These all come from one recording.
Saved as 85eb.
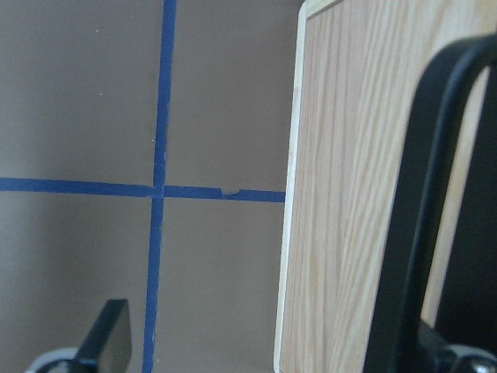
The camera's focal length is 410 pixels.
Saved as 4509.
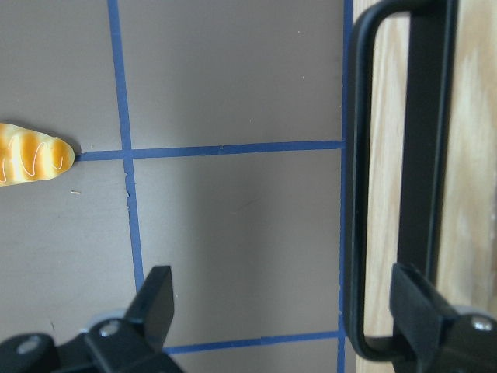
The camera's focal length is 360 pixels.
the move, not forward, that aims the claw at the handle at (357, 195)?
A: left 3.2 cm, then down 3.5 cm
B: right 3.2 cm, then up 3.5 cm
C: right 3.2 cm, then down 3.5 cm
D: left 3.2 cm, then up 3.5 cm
B
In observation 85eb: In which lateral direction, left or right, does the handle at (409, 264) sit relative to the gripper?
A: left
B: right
B
